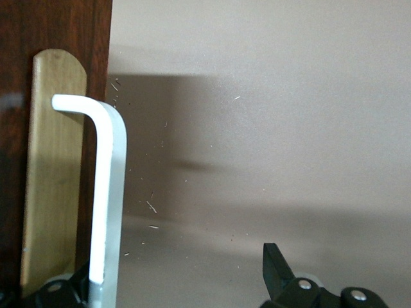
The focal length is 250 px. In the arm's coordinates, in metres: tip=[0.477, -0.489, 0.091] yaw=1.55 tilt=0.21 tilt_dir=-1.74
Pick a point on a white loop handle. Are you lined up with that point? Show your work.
White loop handle: pixel (107, 192)
Where the gripper would land: (218, 209)
Offset right in the picture ≈ -0.020 m
Offset up in the picture ≈ 0.051 m
Picture right, in the arm's axes = (cos(yaw), sin(yaw)) = (cos(1.55), sin(1.55)) = (0.021, 1.000)
Picture up, in the arm's axes = (-sin(yaw), cos(yaw)) = (-1.000, 0.021)
Move = offset right × picture right + offset up × picture up = -0.020 × (0.021, 1.000) + 0.051 × (-1.000, 0.021) = (-0.051, -0.019) m
Goal = tip + move = (0.477, -0.489) + (-0.051, -0.019) = (0.426, -0.508) m
Distance to move = √((-0.051)² + (-0.019)²) = 0.054 m
Lined up (within 0.02 m)? 0.054 ≥ 0.02, so no
